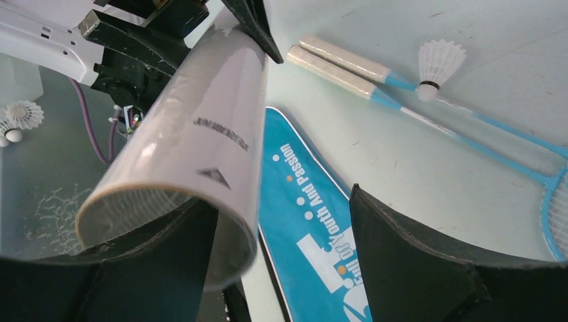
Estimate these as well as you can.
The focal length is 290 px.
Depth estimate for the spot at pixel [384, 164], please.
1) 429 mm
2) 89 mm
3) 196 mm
1
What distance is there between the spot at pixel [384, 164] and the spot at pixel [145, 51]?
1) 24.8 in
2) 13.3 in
2
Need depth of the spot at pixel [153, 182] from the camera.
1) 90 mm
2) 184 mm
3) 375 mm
1
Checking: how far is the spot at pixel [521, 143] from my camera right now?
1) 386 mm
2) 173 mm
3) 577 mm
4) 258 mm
1
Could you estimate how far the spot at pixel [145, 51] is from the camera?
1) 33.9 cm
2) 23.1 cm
2
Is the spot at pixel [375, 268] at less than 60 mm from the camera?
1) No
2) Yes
1
